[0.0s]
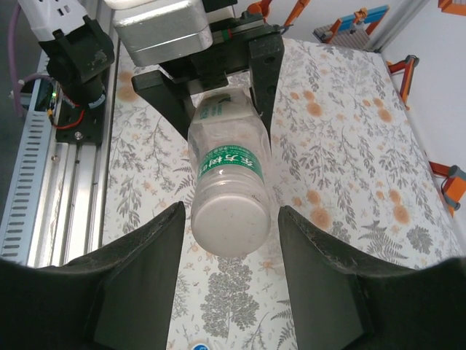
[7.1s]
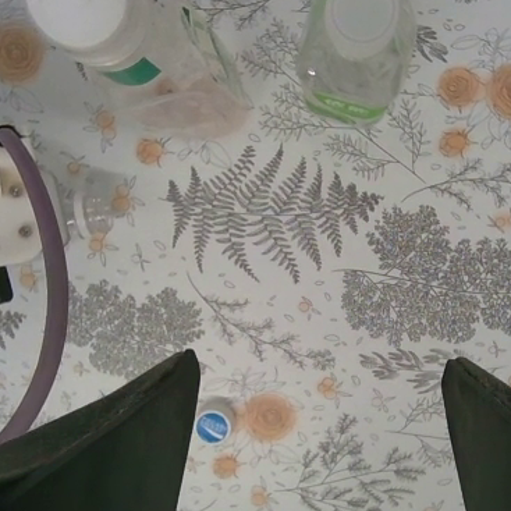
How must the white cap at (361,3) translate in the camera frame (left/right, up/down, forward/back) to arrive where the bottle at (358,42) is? 0.1 cm left, then 1.6 cm down, then 0.2 cm forward
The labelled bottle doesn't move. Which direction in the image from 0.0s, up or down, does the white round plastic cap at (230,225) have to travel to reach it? up
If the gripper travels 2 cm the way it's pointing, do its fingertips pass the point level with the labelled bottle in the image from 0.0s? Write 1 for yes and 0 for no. 0
